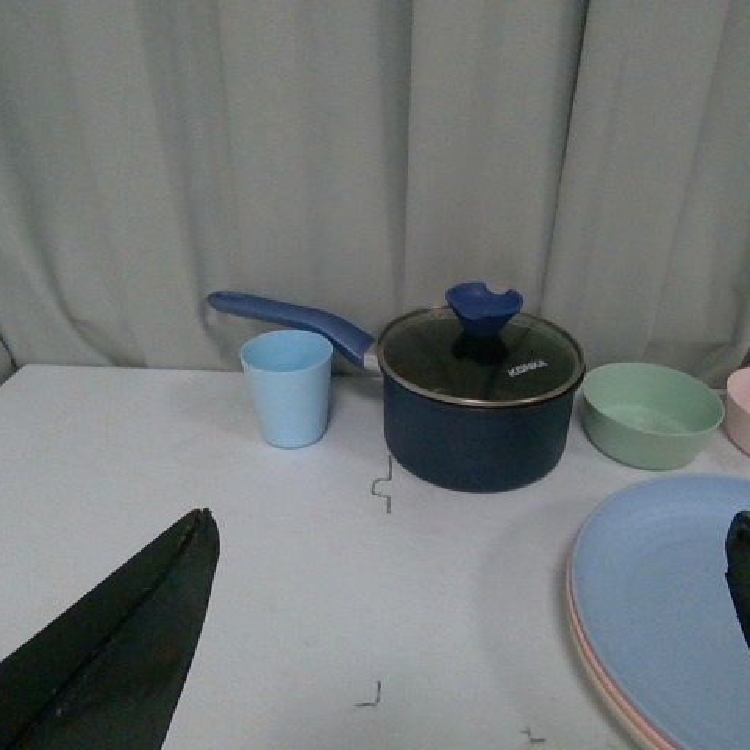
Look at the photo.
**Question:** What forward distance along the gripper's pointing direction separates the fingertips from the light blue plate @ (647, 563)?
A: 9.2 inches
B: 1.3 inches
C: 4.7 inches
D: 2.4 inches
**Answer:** A

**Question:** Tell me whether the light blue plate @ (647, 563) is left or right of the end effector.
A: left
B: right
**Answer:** B

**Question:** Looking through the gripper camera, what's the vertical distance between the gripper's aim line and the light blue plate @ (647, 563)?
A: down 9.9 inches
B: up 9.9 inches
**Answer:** A

